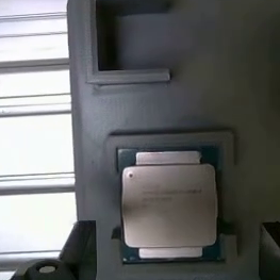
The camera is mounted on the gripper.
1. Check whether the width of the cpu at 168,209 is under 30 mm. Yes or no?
No.
